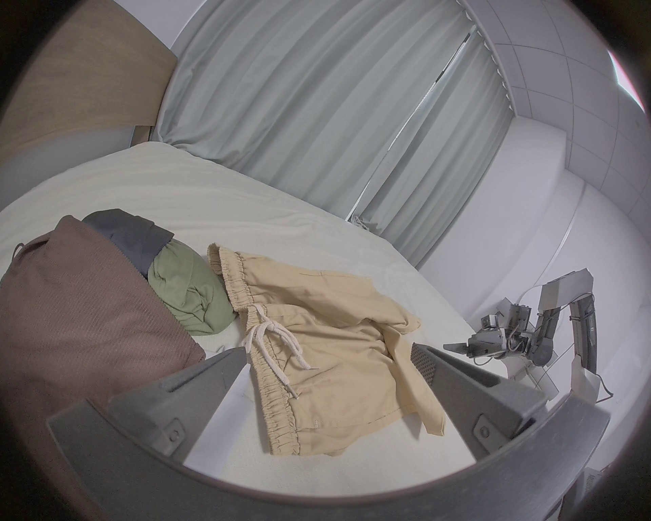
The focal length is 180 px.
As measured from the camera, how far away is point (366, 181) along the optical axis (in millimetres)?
1244

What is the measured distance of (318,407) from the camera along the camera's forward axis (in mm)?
161

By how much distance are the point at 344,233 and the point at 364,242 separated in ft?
0.518

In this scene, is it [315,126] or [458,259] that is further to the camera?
[458,259]

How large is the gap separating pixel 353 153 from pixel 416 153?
55.2 centimetres

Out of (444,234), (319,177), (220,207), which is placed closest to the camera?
(220,207)

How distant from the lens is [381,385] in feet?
0.733

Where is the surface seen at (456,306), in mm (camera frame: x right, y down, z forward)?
(1530, 530, 1720)

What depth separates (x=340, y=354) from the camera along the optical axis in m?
0.253

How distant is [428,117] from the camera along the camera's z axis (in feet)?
3.345

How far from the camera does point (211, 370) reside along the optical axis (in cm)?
6.0

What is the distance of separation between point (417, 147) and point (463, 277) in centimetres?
150.8

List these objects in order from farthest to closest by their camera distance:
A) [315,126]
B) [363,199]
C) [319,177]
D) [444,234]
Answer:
[444,234], [363,199], [319,177], [315,126]

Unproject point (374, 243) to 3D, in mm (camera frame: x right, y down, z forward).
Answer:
(347, -125, 1221)

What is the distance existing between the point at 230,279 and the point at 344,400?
0.211 meters

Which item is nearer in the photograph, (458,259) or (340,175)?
(340,175)

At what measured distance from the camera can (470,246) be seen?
167.9 cm

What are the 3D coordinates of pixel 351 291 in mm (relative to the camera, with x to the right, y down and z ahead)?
(66, 79, 441)

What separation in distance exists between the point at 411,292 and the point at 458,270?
5.123 ft

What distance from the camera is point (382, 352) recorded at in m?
0.304

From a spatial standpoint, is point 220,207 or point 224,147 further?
point 224,147

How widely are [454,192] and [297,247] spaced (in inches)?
76.47

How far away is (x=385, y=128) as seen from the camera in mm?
1016
